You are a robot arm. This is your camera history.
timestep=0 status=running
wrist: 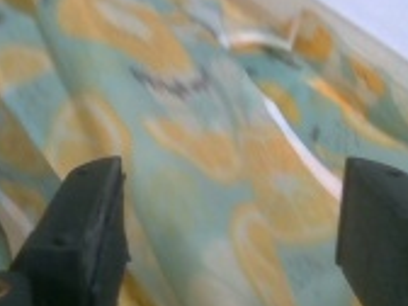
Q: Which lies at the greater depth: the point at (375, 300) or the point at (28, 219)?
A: The point at (28, 219)
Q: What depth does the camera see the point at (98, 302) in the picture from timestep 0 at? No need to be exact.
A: Around 7 centimetres
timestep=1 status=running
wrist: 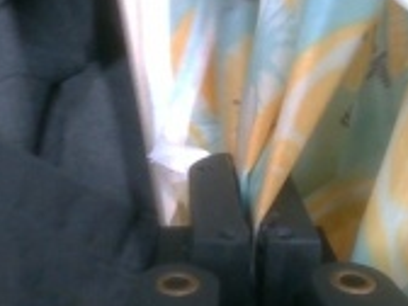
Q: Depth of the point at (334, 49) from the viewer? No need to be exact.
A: Around 9 centimetres
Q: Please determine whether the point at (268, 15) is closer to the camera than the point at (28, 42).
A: Yes
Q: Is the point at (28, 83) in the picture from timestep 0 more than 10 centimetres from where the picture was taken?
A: Yes
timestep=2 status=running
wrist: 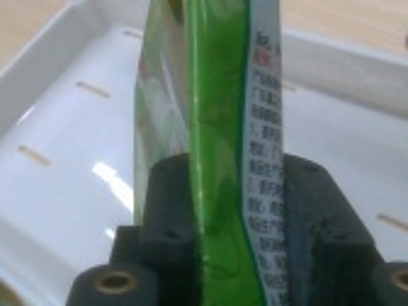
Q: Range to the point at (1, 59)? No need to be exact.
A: Around 43 centimetres
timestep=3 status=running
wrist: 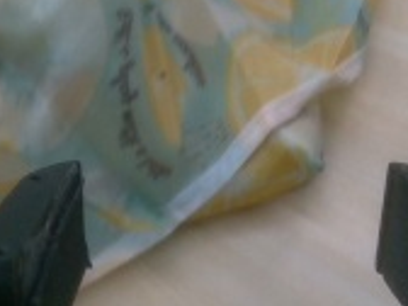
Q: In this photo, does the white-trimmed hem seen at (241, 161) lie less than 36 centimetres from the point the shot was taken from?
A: Yes
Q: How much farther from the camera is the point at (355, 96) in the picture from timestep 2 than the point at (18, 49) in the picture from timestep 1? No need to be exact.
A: 8 centimetres
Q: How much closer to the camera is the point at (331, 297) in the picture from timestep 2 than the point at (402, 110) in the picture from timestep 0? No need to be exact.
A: 20 centimetres
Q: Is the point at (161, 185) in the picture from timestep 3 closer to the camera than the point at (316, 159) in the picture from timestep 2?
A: Yes
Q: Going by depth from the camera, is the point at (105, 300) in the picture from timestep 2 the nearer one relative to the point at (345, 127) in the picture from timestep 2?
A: Yes
